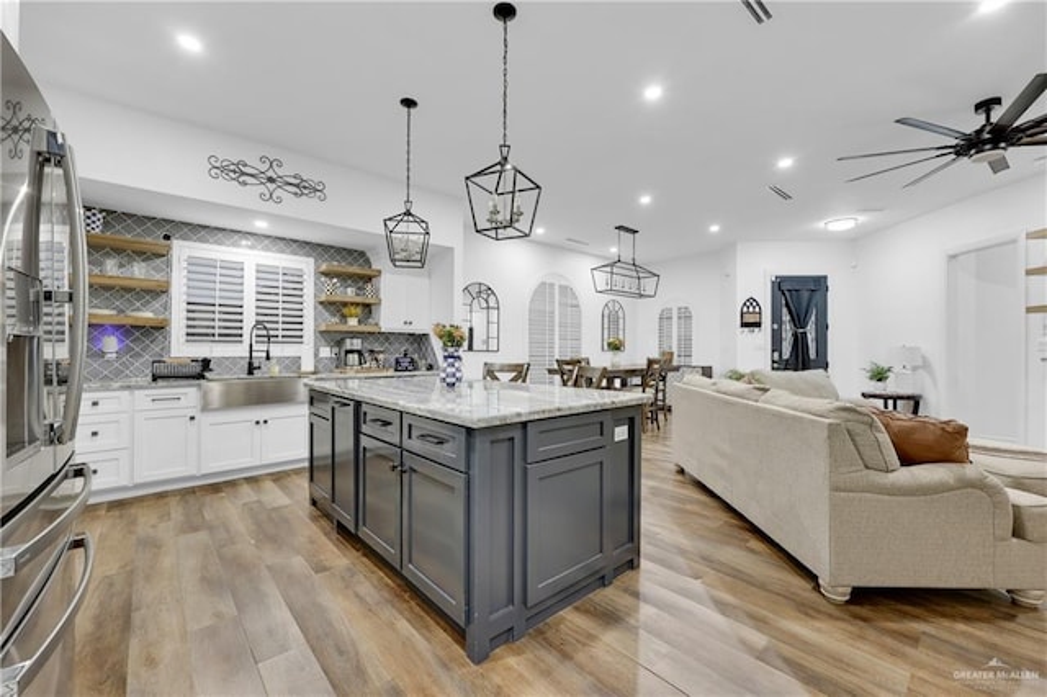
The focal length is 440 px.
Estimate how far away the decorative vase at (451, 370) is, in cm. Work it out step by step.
Edges: (454, 346), (450, 389)
Actual span ≈ 28.7 cm
Span in the image = √((454 − 450)² + (389 − 346)²) = 43 px
Distance from the camera = focal length × actual span / span in the image = 440 × 28.7 / 43 = 293.7 cm
